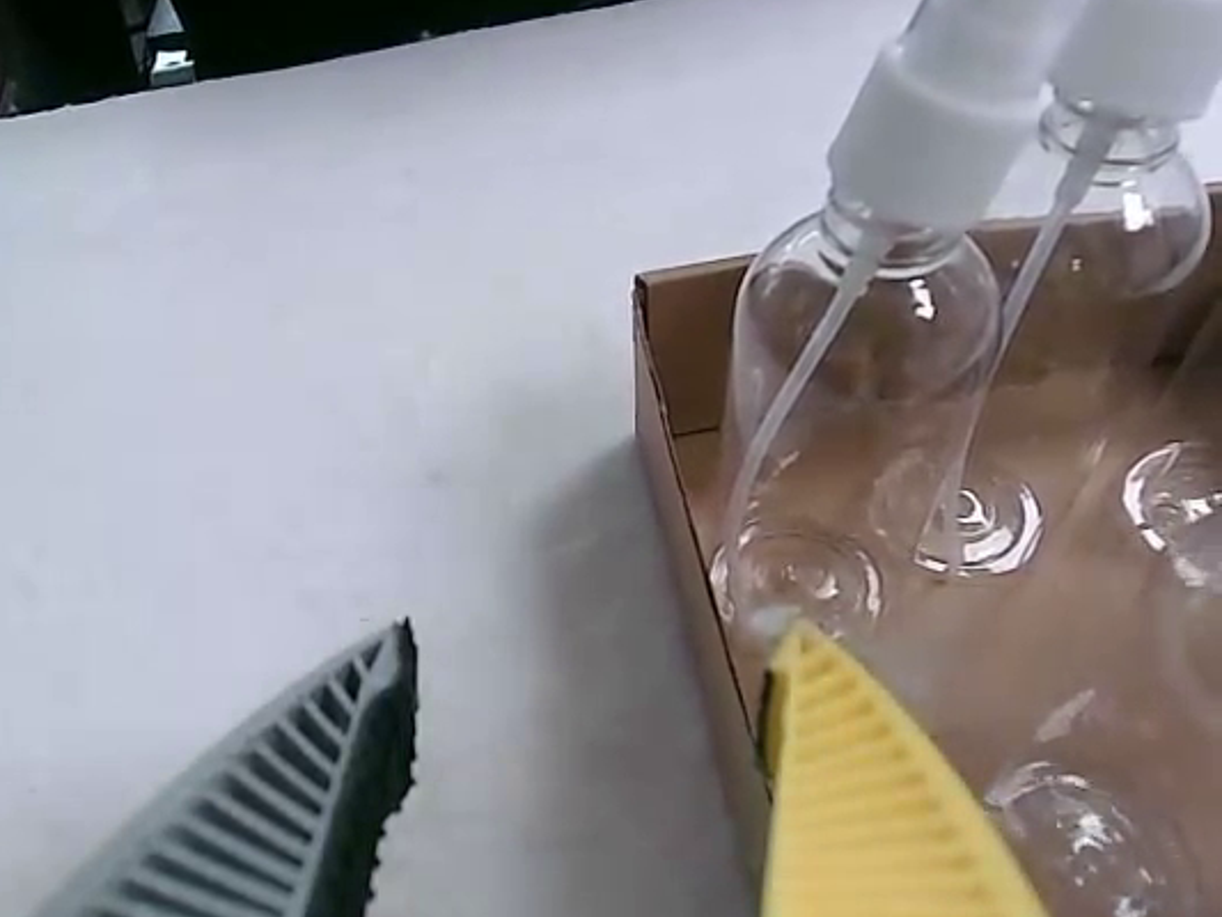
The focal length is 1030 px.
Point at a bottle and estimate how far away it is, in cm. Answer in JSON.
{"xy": [867, 310], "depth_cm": 17.2}
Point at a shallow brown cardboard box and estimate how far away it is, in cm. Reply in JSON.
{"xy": [684, 306], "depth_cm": 23.8}
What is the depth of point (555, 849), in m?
0.202
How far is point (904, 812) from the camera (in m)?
0.098
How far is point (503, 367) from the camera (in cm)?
29.1
